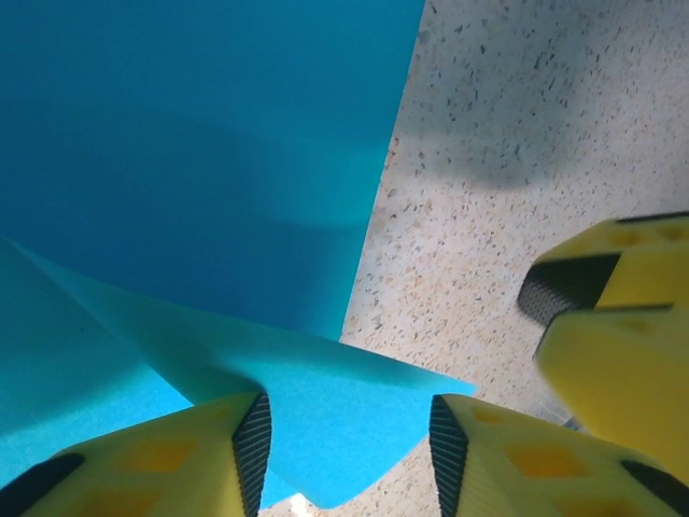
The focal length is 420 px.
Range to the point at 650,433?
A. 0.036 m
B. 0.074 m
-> B
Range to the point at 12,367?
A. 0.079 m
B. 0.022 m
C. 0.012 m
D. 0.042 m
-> A
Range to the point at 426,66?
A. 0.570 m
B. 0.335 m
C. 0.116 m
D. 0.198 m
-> C
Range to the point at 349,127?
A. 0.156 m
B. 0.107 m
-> B
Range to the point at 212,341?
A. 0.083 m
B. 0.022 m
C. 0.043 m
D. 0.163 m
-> A
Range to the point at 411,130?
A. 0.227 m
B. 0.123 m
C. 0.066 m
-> B
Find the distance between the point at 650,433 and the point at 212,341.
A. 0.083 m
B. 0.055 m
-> A
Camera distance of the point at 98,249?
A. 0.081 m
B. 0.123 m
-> A
